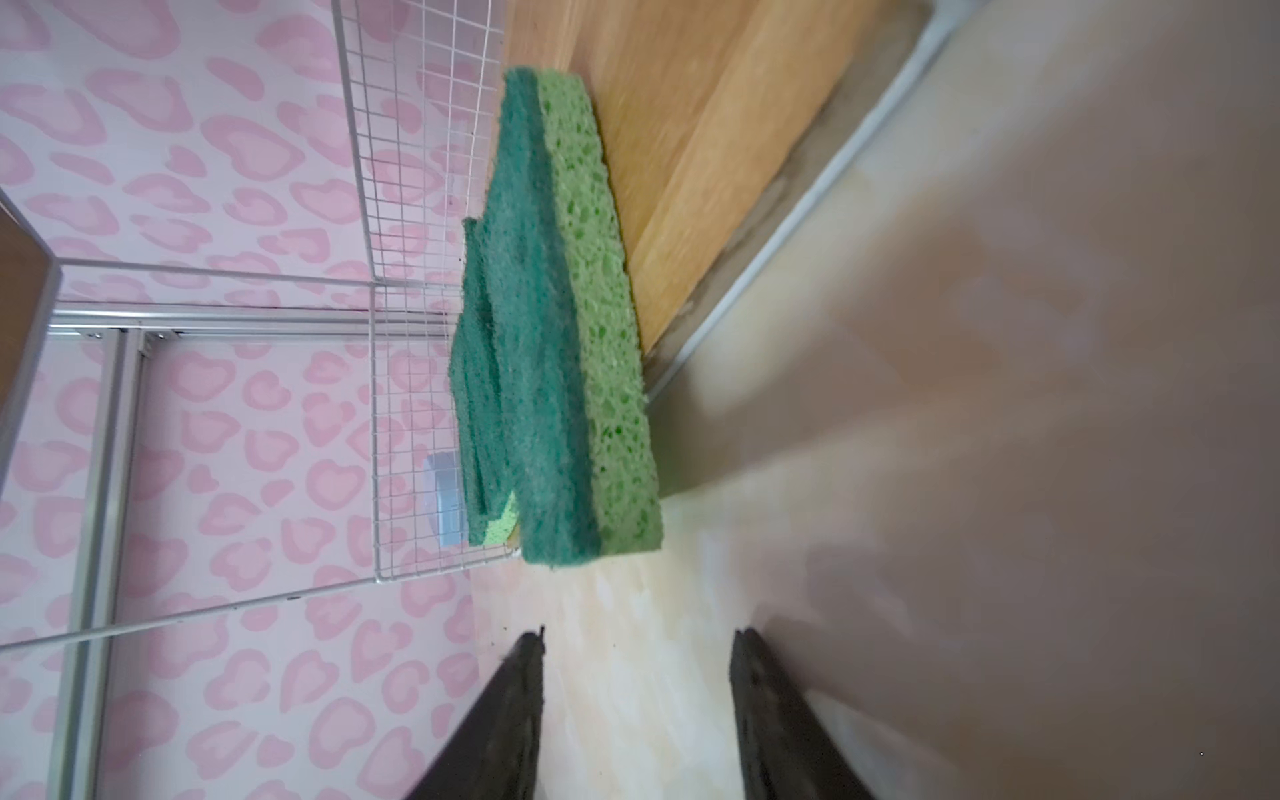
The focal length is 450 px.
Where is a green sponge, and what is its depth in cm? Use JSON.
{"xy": [557, 443], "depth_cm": 9.5}
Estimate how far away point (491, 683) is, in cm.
7.8
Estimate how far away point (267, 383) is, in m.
0.651
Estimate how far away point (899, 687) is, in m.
0.068
